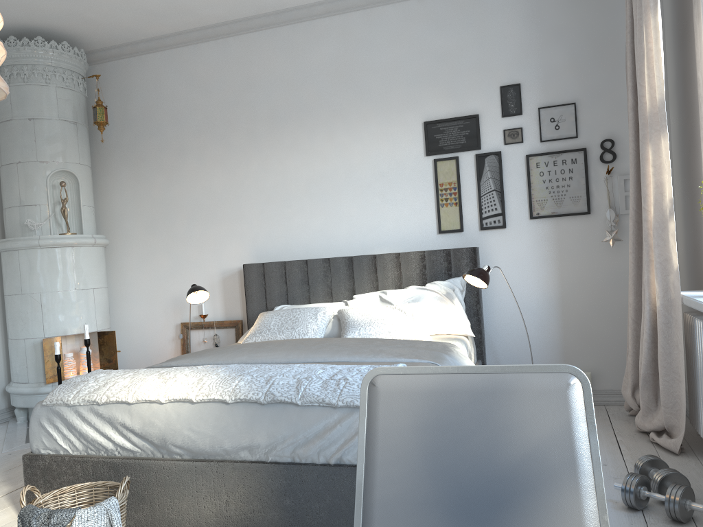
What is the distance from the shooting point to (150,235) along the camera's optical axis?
4.83 meters

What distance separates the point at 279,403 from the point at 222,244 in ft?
8.76

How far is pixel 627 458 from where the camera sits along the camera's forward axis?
2838 mm

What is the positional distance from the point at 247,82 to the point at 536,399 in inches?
156

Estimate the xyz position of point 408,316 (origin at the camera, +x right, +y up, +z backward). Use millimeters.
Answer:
(333, -244, -3531)

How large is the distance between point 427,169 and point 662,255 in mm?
1721

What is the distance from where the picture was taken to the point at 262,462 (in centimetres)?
216

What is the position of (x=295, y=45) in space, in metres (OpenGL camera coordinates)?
(-0.40, 1.65, -4.39)

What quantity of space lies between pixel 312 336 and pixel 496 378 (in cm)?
244

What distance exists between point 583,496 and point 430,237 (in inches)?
125

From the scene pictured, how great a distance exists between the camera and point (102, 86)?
16.1ft

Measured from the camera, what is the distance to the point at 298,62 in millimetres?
4385

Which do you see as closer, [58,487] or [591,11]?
[58,487]

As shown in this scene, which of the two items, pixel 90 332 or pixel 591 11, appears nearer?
pixel 591 11

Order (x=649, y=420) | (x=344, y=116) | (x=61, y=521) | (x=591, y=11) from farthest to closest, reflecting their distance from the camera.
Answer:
(x=344, y=116) → (x=591, y=11) → (x=649, y=420) → (x=61, y=521)

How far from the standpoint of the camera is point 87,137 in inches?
183

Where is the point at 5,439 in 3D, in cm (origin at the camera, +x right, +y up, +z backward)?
(-227, -108, -400)

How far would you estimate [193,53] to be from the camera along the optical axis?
465 cm

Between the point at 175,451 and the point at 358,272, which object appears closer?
the point at 175,451

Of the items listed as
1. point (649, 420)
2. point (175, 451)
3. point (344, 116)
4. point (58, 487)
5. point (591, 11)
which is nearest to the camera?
point (175, 451)

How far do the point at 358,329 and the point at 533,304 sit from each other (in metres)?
1.27

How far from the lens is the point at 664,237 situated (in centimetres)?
282

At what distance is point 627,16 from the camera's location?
3.44m
